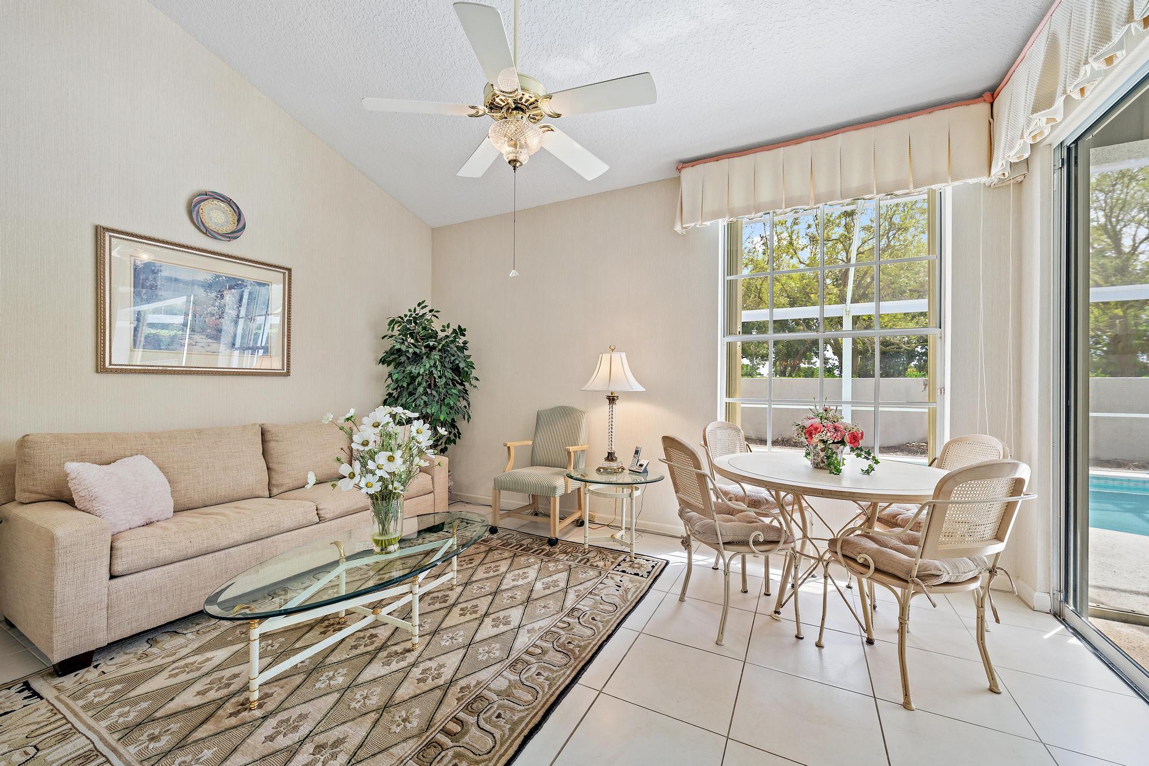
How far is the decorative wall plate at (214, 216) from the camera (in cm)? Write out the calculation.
Endpoints: (190, 217), (244, 217)
Physical span ≈ 34.8 cm
Span in pixels = 244 - 190 = 54 px
Focal length ≈ 450 px
Depth = focal length · physical span / span in pixels = 450 · 34.8 / 54 = 290.0 cm
